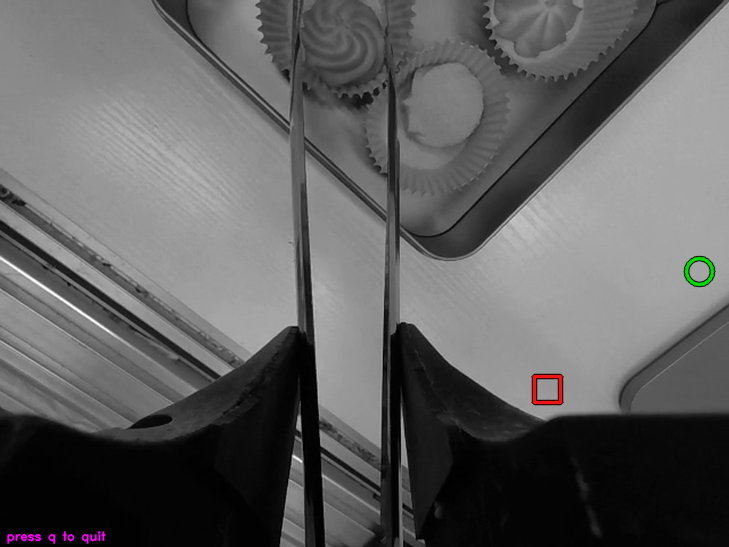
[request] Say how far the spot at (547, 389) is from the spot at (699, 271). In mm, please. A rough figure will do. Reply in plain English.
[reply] Between the spot at (547, 389) and the spot at (699, 271), the distance is 122 millimetres.
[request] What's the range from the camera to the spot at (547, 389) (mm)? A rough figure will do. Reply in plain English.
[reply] In camera coordinates, the spot at (547, 389) has a depth of 305 millimetres.
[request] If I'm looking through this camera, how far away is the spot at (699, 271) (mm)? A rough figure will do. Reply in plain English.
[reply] From the viewpoint of this photo, the spot at (699, 271) is 285 millimetres away.
